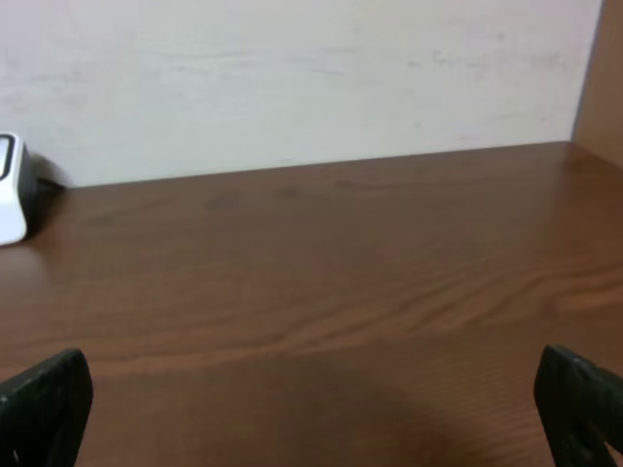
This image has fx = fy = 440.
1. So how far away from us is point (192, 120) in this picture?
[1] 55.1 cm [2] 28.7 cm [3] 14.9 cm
[1]
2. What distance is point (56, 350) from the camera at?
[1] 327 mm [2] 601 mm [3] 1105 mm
[1]
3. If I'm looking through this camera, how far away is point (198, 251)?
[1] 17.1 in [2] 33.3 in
[1]
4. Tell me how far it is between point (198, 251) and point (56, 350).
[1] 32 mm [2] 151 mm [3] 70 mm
[2]
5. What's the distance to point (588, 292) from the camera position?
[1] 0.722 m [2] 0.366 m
[2]
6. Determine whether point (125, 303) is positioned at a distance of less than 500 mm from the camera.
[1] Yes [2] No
[1]
